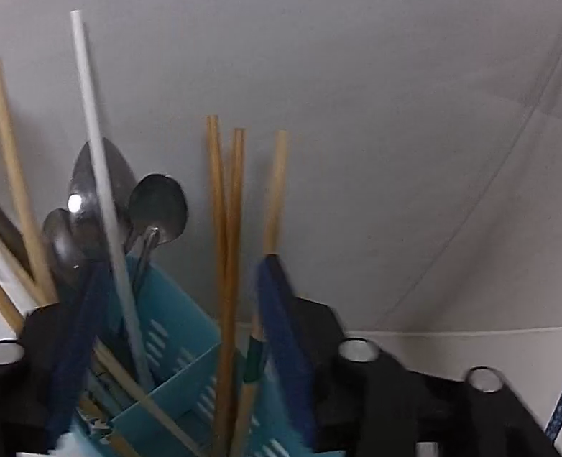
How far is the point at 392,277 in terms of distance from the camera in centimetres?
32.4

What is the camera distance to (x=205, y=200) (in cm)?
25.2

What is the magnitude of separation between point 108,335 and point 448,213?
0.713 ft

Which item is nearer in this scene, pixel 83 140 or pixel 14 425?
pixel 14 425

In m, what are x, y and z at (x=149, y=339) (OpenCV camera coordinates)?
(-0.074, 0.066, 0.245)

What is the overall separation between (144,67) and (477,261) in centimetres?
27.6

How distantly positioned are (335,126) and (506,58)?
99 millimetres

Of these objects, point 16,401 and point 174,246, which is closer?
point 16,401

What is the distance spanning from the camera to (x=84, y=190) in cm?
19.2

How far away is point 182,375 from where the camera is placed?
19.4 centimetres

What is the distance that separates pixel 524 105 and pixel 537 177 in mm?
64

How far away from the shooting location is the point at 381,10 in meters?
0.174

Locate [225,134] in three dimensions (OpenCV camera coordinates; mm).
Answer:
(-28, -47, 218)

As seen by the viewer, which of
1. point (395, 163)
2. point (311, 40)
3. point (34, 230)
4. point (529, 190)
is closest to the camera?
point (34, 230)

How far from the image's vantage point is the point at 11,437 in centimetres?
5.9

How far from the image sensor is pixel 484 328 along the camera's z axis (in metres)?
0.412

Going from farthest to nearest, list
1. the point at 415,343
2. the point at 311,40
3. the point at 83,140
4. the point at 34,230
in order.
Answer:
the point at 415,343, the point at 83,140, the point at 311,40, the point at 34,230

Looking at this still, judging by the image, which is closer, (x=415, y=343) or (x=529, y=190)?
(x=529, y=190)

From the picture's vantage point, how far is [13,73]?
0.177 meters

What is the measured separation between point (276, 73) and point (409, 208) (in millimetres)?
126

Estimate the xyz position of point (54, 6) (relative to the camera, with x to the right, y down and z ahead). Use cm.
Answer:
(-9.5, -9.6, 15.5)

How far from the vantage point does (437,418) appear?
0.080 meters

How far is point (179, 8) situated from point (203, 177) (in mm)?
98
